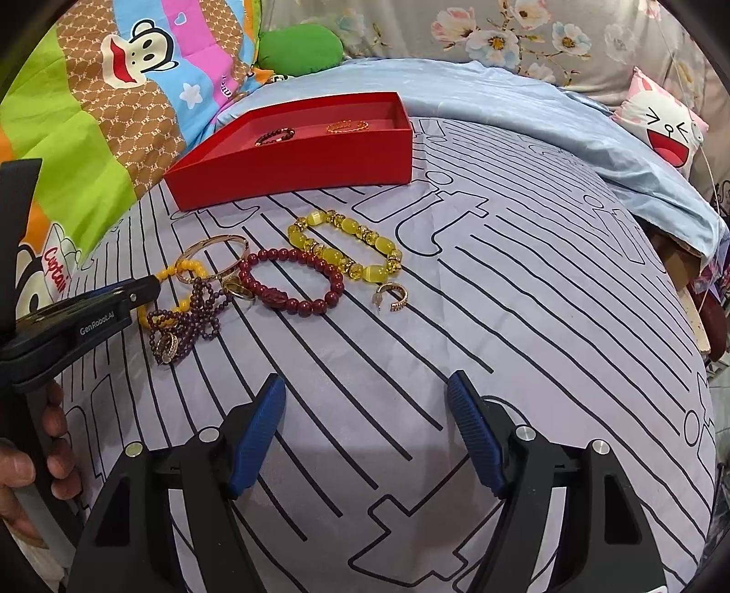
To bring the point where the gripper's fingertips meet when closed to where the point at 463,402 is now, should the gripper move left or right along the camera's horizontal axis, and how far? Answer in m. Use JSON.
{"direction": "right", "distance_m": 0.035}

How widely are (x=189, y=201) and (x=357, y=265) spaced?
0.205 meters

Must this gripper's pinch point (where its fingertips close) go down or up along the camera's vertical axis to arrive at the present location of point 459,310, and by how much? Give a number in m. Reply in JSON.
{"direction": "up", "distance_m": 0.035}

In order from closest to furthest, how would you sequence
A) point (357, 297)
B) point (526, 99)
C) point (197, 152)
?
point (357, 297)
point (197, 152)
point (526, 99)

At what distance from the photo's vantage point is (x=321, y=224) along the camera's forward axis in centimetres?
20.1

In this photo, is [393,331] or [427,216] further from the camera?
[427,216]

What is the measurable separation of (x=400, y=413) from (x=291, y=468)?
2.09 inches

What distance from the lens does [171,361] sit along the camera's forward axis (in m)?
0.138

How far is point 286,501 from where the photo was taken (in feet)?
0.307

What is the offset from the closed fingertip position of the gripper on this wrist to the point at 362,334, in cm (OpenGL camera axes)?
(-0.3, 2.3, -1.3)

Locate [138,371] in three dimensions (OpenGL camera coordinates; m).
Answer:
(-0.145, -0.041, -0.134)

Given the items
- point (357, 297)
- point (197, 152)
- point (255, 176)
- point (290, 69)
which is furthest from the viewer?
point (290, 69)

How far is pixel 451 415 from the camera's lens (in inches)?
4.43

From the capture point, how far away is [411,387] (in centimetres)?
12.3

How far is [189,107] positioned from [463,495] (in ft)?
2.143

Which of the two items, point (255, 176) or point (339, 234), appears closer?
point (339, 234)

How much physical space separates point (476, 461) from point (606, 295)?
153 millimetres

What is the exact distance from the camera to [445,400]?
4.62 inches

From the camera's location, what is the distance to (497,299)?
5.79 inches

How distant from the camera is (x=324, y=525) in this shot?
0.087 meters

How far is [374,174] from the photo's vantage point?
21.8 centimetres

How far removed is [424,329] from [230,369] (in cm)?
10.3

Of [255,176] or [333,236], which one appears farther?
[255,176]

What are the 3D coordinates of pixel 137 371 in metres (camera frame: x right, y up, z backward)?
(-0.147, -0.041, -0.134)

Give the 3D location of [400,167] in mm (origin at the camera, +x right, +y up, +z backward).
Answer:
(28, 115, -211)

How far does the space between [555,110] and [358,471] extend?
0.740m

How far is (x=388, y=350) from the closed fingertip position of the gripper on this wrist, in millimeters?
19
